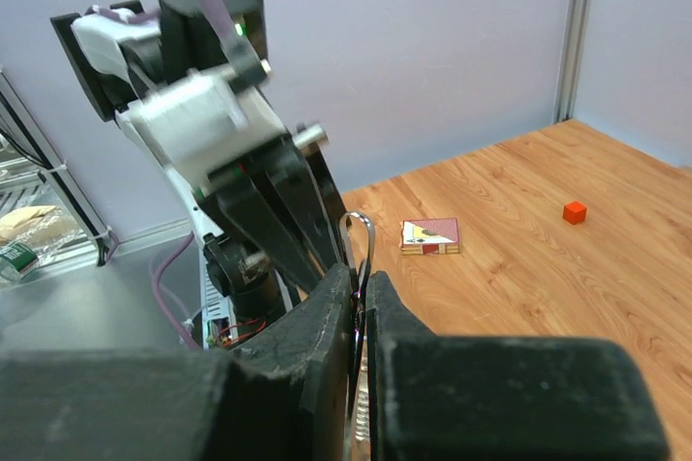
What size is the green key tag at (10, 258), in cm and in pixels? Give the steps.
True size: about 5.9 cm
Edge pixels: (0, 248), (26, 273)
Apparent size = sqrt((26 - 0)^2 + (273 - 248)^2) = 36 px
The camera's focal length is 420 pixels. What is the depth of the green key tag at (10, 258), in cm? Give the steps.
Depth = focal length * true size / apparent size = 420 * 5.9 / 36 = 68.8 cm
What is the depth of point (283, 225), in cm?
23.6
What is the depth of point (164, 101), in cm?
16.7
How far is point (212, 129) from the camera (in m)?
0.17
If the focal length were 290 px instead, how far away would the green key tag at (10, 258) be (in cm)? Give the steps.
Depth = focal length * true size / apparent size = 290 * 5.9 / 36 = 47.5 cm
